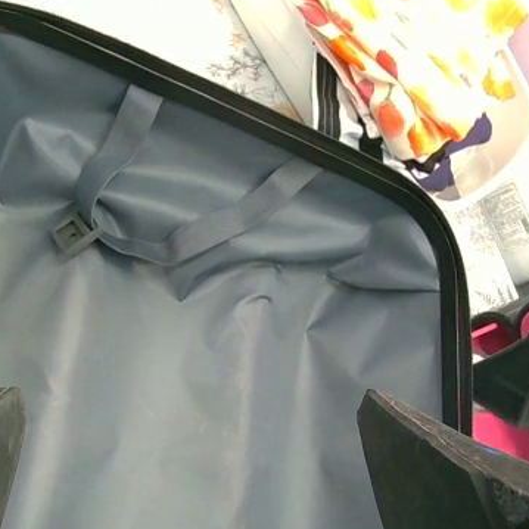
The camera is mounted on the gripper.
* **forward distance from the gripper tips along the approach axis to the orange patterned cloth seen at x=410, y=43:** 377 millimetres.
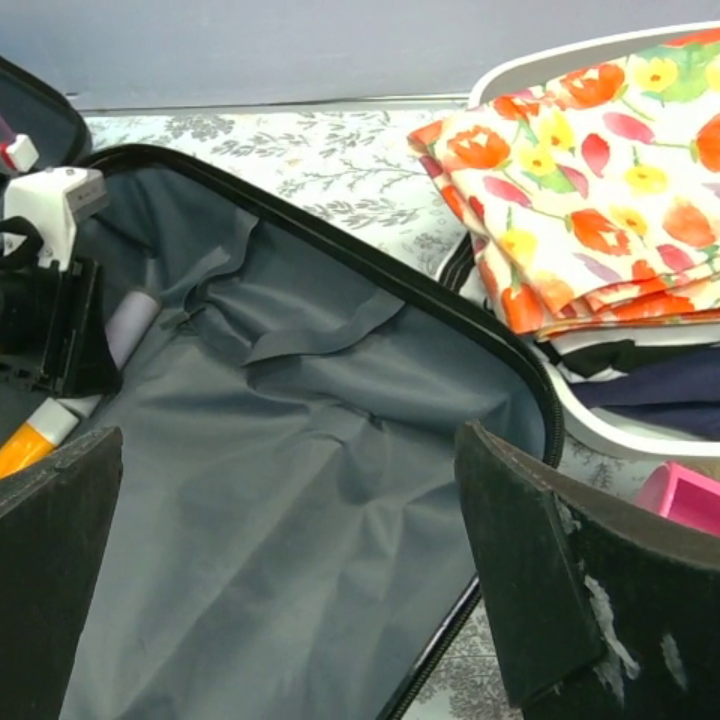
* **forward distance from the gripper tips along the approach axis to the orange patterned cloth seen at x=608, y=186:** 225 millimetres.
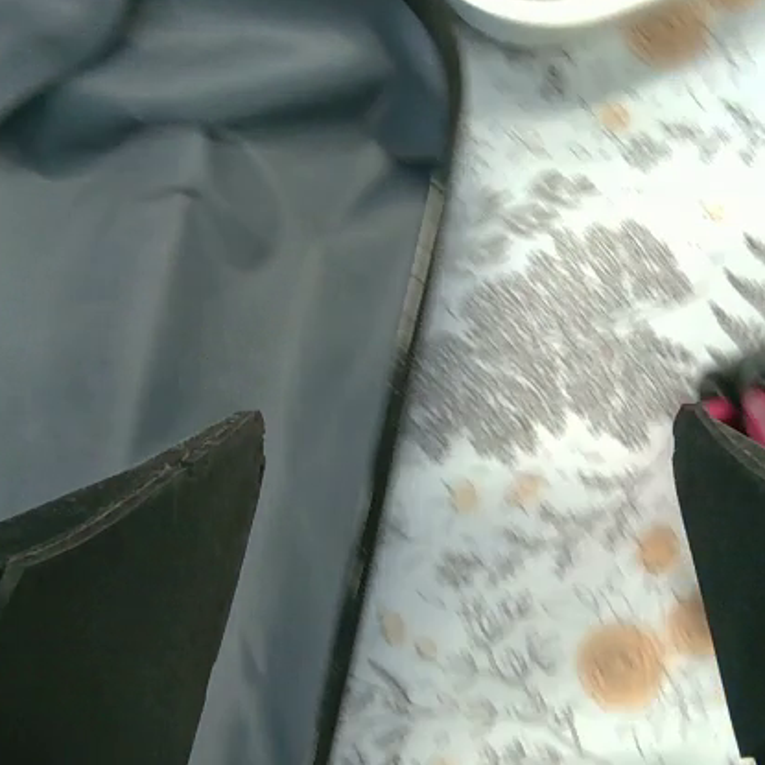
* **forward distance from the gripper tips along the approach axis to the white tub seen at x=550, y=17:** 185 millimetres.
